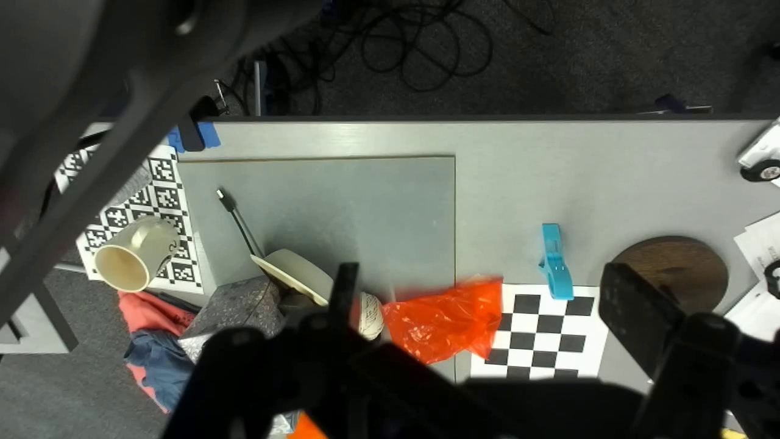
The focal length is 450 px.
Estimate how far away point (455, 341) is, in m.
0.75
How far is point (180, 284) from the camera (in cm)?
81.1
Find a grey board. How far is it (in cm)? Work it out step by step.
Position in the image: (350, 209)
Opposite edges: (200, 233), (454, 228)
Size in the image = √((454 - 200)² + (233 - 228)²) = 254 px
Real size ≈ 41.9 cm
Depth = focal length × real size / size in the image = 450 × 41.9 / 254 = 74.2 cm
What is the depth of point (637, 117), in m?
0.58
